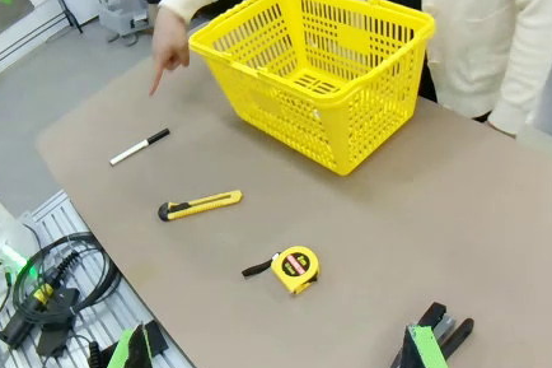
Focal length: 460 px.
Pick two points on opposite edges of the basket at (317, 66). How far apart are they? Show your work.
True size ≈ 39.4 cm
Edges: (195, 31), (414, 104)
Size in pixels = √((414 − 195)² + (104 − 31)²) = 231 px
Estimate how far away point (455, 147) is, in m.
0.710
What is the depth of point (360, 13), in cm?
73.7
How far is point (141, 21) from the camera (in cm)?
327.6
